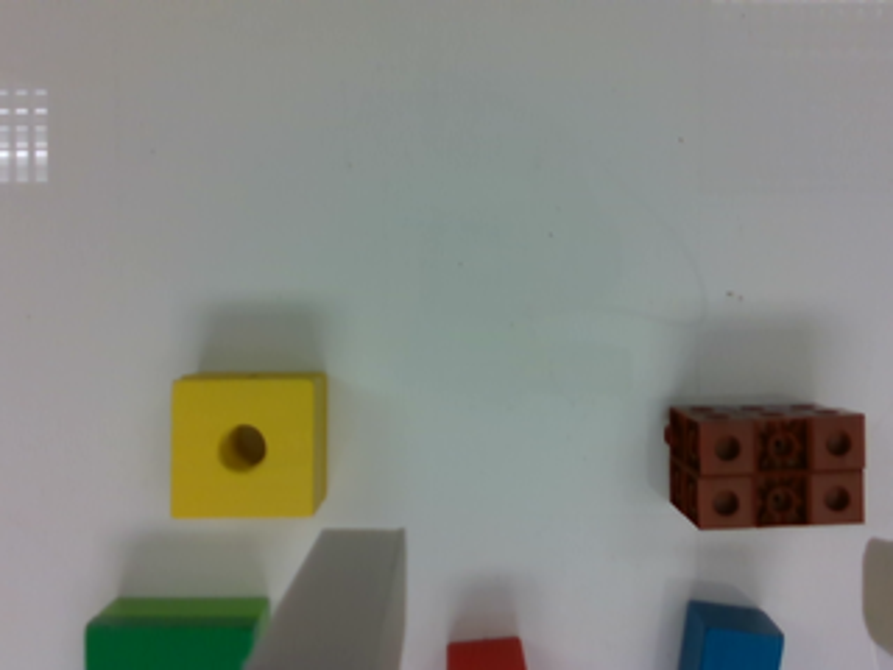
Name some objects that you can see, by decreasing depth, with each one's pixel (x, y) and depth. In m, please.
- yellow block: [244, 445]; 0.321 m
- blue block: [715, 635]; 0.306 m
- green block: [132, 632]; 0.304 m
- brown block: [838, 498]; 0.299 m
- brown block: [782, 498]; 0.298 m
- brown block: [782, 442]; 0.298 m
- brown block: [835, 436]; 0.297 m
- brown block: [707, 501]; 0.294 m
- brown block: [710, 442]; 0.292 m

